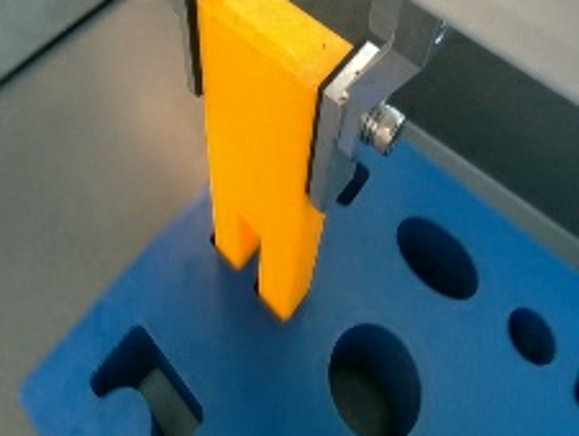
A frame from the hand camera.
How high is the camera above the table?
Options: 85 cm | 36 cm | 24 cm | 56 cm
24 cm
